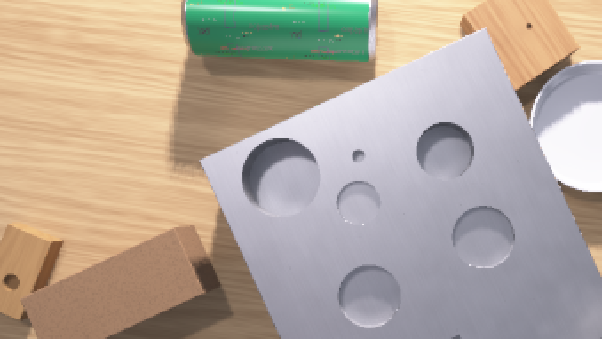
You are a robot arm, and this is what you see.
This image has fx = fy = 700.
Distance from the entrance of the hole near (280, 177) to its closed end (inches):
1.1 inches
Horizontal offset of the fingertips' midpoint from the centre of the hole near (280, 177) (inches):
3.2 inches
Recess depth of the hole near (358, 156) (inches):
0.3 inches
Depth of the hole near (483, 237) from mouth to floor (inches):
0.2 inches
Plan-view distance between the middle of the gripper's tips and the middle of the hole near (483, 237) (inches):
2.6 inches
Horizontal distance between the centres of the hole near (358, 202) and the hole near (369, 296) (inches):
2.4 inches
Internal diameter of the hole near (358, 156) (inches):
0.3 inches
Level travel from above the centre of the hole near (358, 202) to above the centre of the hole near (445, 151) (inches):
2.5 inches
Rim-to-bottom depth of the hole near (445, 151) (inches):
0.8 inches
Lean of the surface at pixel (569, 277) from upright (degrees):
90°
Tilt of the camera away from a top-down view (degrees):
8°
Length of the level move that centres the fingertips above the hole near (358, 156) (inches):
2.6 inches
